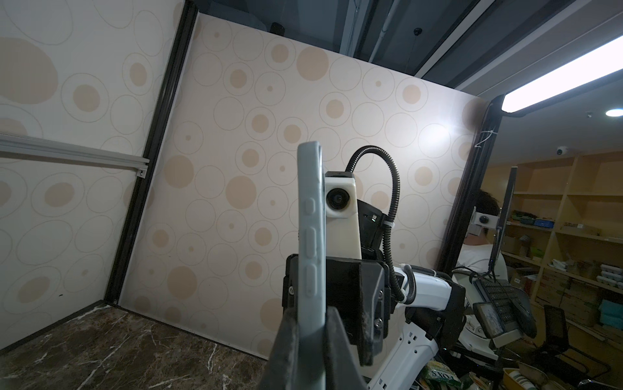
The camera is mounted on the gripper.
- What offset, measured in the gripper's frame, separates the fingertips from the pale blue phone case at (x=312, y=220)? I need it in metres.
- Right 0.002 m, then up 0.039 m, then forward 0.014 m
